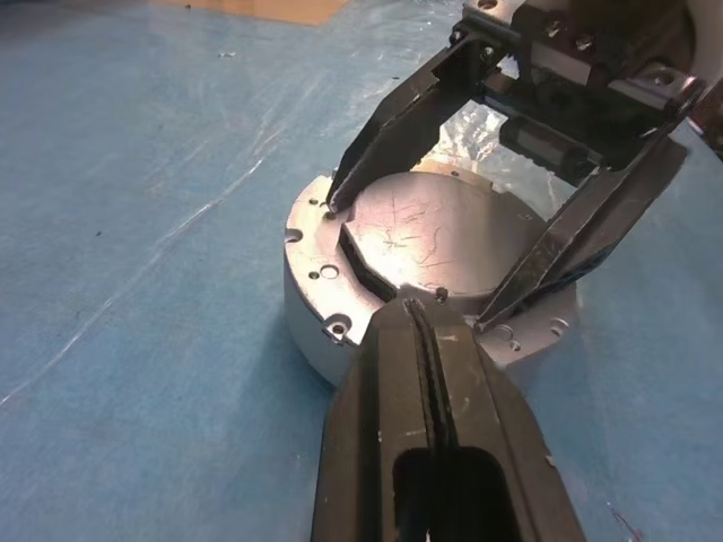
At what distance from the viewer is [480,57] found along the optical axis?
0.15 m

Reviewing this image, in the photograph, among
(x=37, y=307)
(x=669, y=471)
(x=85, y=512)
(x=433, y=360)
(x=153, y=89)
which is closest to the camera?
(x=433, y=360)

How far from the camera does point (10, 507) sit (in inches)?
4.54

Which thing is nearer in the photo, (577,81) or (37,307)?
(577,81)

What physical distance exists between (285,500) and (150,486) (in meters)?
0.04

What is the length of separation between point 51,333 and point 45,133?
0.17 meters

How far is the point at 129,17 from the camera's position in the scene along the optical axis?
0.45 meters

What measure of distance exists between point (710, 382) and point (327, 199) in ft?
0.51

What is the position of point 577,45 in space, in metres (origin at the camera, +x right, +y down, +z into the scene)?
(0.062, -0.068, 0.126)

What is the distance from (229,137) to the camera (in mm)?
269

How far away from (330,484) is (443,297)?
0.224 feet

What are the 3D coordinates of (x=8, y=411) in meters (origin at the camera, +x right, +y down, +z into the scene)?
(-0.109, 0.041, 0.134)

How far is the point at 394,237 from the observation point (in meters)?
0.14

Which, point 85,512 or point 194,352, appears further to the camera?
point 194,352

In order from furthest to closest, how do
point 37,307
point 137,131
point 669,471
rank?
point 137,131 > point 37,307 > point 669,471

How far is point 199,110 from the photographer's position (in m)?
0.30

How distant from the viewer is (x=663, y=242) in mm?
227

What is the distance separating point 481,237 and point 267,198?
0.12m

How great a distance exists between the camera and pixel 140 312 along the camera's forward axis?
16.3 centimetres

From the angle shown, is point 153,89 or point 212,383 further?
point 153,89

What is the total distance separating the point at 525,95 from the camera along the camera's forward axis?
15.6 cm

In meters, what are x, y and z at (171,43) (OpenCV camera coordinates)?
(-0.174, -0.214, 0.395)

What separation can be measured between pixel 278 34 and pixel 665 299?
16.38 inches
